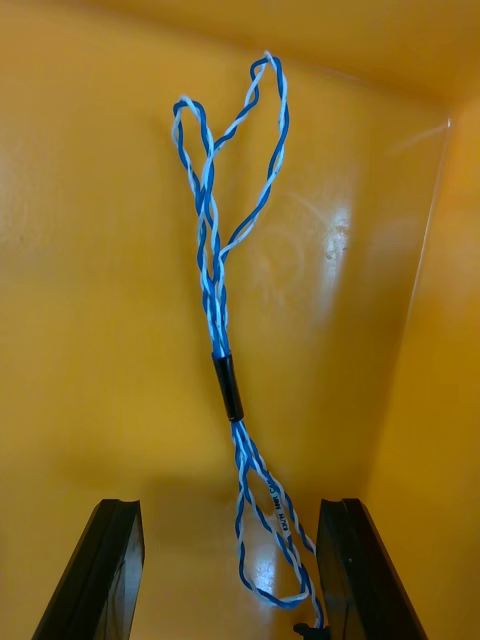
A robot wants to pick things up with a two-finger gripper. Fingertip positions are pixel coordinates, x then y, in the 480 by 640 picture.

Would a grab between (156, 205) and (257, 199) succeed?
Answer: Yes

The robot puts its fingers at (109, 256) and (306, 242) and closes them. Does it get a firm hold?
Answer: Yes

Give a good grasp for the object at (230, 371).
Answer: [[115, 241], [302, 249]]

